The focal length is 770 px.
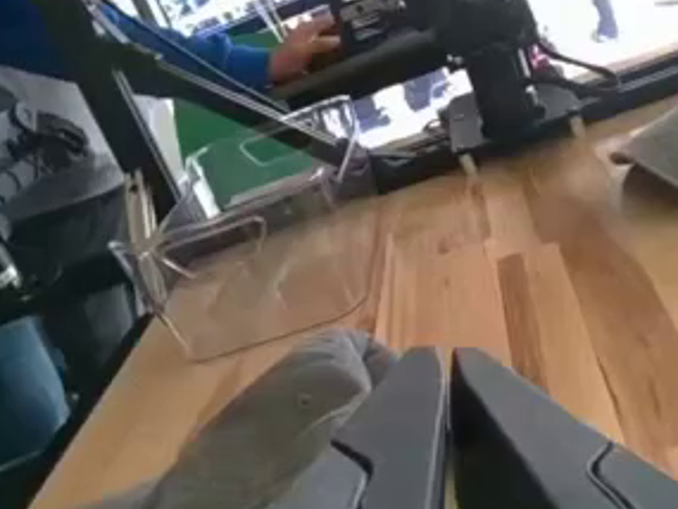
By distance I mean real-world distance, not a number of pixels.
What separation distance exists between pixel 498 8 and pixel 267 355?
1.208 ft

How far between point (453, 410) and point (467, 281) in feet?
1.489

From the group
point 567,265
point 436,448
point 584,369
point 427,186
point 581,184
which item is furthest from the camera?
point 427,186

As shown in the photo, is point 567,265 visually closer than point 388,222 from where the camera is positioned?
Yes

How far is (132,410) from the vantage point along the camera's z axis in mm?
573

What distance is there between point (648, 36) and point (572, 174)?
0.320 metres

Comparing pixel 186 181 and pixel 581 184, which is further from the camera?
pixel 186 181

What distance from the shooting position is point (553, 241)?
54.0 cm

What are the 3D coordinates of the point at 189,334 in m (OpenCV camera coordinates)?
(-0.114, 0.061, 0.601)

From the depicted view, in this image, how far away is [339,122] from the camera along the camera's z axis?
2.623 ft

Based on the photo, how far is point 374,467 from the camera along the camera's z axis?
6.9cm

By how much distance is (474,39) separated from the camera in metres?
0.701

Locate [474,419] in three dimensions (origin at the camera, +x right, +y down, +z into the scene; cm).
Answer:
(1.5, 1.8, 8.5)

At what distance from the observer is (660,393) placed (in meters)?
0.360

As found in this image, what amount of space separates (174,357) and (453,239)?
242mm

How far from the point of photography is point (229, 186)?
0.817 meters

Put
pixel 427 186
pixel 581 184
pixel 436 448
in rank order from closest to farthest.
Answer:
pixel 436 448
pixel 581 184
pixel 427 186

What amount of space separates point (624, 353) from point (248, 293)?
0.295 meters

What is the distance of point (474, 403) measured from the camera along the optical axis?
0.086 meters

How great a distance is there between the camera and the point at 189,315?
597 mm

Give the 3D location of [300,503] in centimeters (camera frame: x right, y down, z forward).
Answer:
(-0.3, 2.0, 6.3)

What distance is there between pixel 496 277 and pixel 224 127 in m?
0.404
